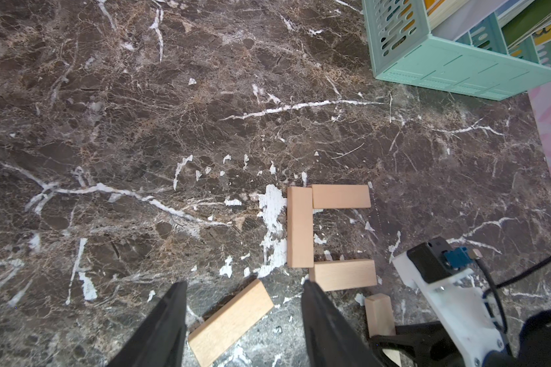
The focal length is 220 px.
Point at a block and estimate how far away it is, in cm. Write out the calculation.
Pixel: (223, 329)
Edge pixels: (219, 310), (241, 336)
Size in pixels = √((241 - 219)² + (336 - 310)²) = 34 px
True size ≈ 3.4 cm
Depth = focal length · true size / size in pixels = 220 · 3.4 / 34 = 22.0 cm
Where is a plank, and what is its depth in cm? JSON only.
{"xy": [346, 274], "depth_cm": 26.9}
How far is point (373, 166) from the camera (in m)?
0.331
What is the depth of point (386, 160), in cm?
34.1
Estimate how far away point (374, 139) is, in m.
0.342
